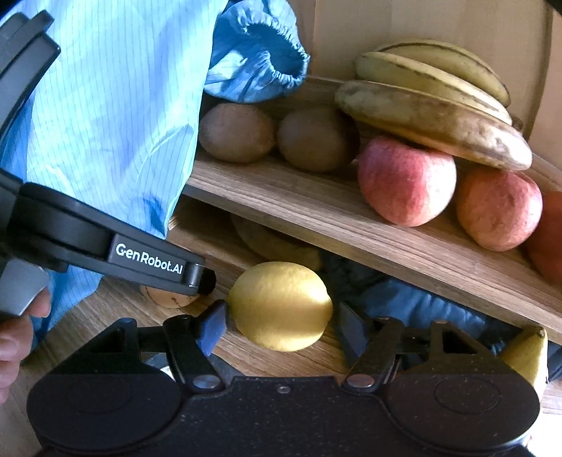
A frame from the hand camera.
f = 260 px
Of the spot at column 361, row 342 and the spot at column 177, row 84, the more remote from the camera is the spot at column 177, row 84.
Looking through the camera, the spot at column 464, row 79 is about 4.7 inches away.
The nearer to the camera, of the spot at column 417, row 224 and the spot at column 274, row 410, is the spot at column 274, row 410.
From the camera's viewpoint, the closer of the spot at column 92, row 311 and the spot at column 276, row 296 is the spot at column 276, row 296.
